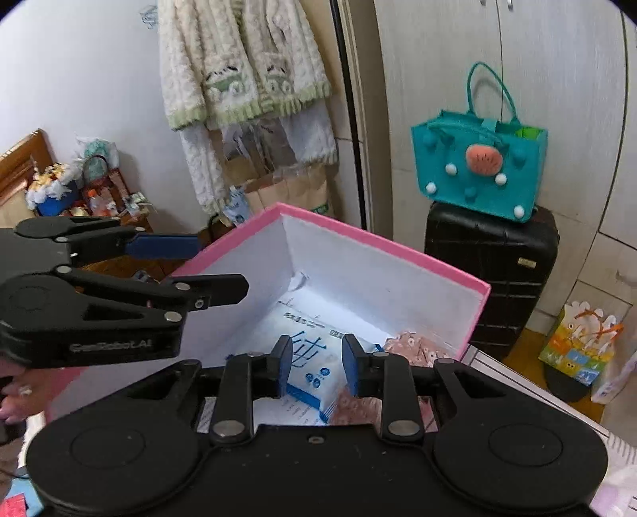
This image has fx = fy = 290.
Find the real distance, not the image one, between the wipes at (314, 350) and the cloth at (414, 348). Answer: Roughly 9.1 centimetres in a straight line.
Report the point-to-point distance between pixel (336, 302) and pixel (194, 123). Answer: Estimated: 78.1 centimetres.
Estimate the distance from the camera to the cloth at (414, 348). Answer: I'd estimate 21.0 centimetres.
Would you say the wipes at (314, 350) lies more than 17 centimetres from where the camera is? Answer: Yes
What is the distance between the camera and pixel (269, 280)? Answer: 31.3 centimetres.
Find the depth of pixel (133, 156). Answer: Roughly 114.9 centimetres from the viewpoint.
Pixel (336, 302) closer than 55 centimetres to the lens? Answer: Yes
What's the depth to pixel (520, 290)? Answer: It's about 62.4 centimetres away.
